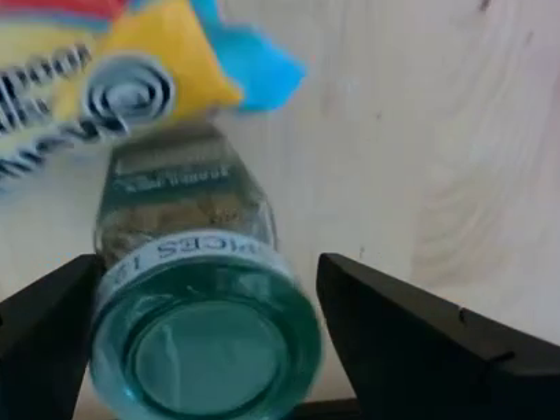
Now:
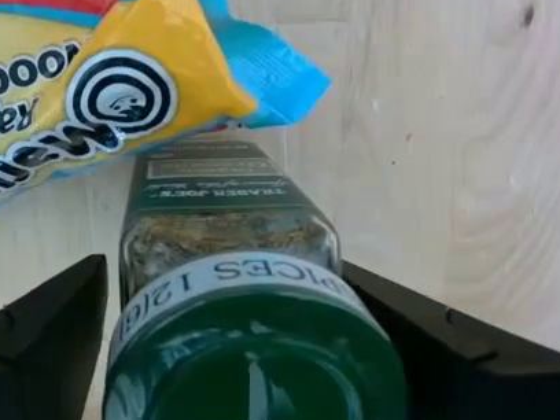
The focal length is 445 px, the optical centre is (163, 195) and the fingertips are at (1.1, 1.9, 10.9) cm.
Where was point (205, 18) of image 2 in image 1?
[199, 24]
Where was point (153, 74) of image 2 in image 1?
[155, 74]
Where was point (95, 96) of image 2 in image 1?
[106, 93]
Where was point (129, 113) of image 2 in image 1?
[135, 106]
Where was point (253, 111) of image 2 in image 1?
[240, 100]
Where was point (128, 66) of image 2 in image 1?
[134, 67]
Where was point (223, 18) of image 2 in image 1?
[214, 24]
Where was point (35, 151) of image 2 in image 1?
[53, 141]
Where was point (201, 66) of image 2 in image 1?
[196, 65]
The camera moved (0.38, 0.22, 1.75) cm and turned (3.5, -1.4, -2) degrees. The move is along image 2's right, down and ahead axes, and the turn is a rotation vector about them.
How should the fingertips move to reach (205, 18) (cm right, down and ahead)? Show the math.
Match in image 1: (199, 24)
Lens distortion: small
With the camera's turn undone = (199, 24) rotated by (-3.5, 1.4, 2) degrees = (214, 56)
Shift in y = 56 - 18 = 38 px
Pixels from centre = 56 - 195 = -139 px
Depth = (focal length * move down - pixels from centre * move ahead) / shift = (445 * 0.22 - (-139) * 1.75) / 38 = (97.9 - (-243.25)) / 38 = 341.15 / 38 = 9.0 cm
Right of the camera = (x - centre x) * depth / focal length = (205 - 163) * 9.0 / 445 = 0.8 cm
Down from the camera = (y - centre y) * depth / focal length = (18 - 195) * 9.0 / 445 = -3.6 cm
Offset = (right, down, depth) - fingertips = (0.8, -3.6, 9.0) - (1.1, 1.9, 10.9) = (-0.3, -5.5, -1.9) cm
Between the fingers? no
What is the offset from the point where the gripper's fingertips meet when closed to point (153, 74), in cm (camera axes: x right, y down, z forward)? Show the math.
Match in image 1: (155, 74)
Lens distortion: small
With the camera's turn undone = (155, 74) rotated by (-3.5, 1.4, 2) degrees = (170, 103)
Shift in y = 103 - 74 = 29 px
Pixels from centre = 103 - 195 = -92 px
Depth = (focal length * move down - pixels from centre * move ahead) / shift = (445 * 0.22 - (-92) * 1.75) / 29 = (97.9 - (-161)) / 29 = 258.9 / 29 = 8.9 cm
Right of the camera = (x - centre x) * depth / focal length = (153 - 163) * 8.9 / 445 = -0.2 cm
Down from the camera = (y - centre y) * depth / focal length = (74 - 195) * 8.9 / 445 = -2.4 cm
Offset = (right, down, depth) - fingertips = (-0.2, -2.4, 8.9) - (1.1, 1.9, 10.9) = (-1.3, -4.3, -2.0) cm
Between the fingers? no
